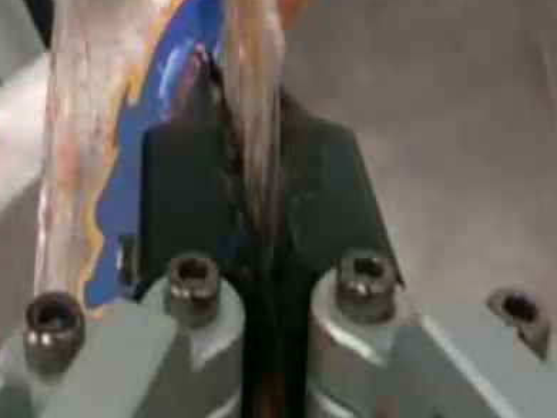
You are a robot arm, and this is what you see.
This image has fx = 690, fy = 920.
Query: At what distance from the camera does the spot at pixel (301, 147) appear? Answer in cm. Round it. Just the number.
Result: 12
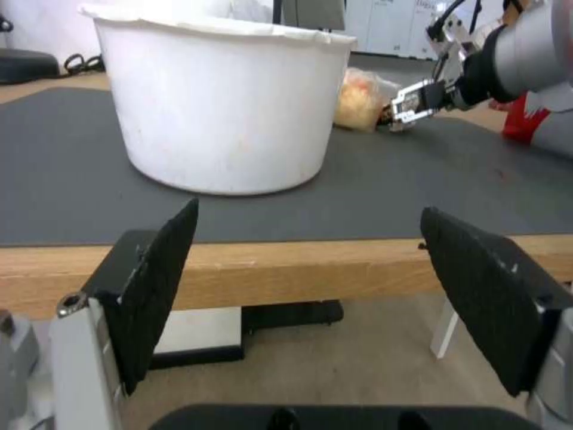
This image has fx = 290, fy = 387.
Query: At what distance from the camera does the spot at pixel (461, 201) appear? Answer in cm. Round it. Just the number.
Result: 27
